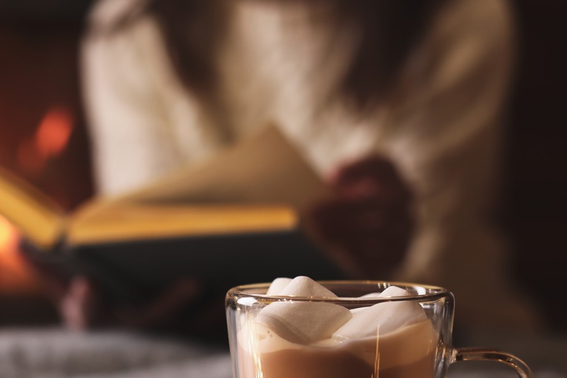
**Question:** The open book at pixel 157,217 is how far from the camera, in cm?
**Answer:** 83 cm

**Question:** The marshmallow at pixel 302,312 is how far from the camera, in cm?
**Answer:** 54 cm

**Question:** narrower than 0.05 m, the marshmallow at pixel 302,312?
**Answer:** Yes

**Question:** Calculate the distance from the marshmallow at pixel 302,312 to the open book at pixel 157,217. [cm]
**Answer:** 30 cm

